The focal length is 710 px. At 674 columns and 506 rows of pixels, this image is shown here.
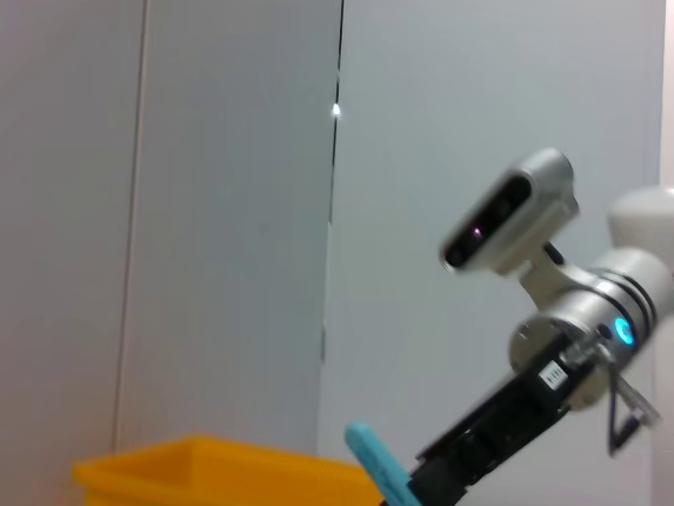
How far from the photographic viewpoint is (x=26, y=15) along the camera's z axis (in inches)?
19.48

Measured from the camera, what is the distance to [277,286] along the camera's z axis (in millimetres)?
839

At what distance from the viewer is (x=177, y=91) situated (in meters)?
0.65

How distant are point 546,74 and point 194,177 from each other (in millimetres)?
466

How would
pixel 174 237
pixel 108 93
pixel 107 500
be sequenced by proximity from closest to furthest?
1. pixel 107 500
2. pixel 108 93
3. pixel 174 237

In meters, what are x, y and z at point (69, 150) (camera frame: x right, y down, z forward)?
(-0.200, -0.077, 0.536)

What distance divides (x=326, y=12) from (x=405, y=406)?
524 millimetres

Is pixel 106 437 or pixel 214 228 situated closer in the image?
pixel 106 437

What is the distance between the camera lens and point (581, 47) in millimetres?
875

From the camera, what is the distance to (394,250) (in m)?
0.94

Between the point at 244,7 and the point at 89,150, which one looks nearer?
the point at 89,150

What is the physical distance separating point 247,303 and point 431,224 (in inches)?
10.98

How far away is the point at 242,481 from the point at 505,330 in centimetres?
40.9

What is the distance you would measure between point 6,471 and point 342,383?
1.694 ft

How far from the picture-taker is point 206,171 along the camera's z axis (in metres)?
0.70

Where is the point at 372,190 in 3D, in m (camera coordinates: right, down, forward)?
(0.047, -0.084, 0.956)

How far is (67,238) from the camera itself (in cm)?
53.6

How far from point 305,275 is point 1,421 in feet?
1.54

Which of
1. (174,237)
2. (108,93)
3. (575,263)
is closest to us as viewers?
(108,93)

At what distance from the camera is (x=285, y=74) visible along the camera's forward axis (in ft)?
2.76

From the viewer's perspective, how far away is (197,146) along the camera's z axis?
26.90 inches

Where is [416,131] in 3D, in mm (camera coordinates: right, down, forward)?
(105, -160, 940)

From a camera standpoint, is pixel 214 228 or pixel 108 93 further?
pixel 214 228
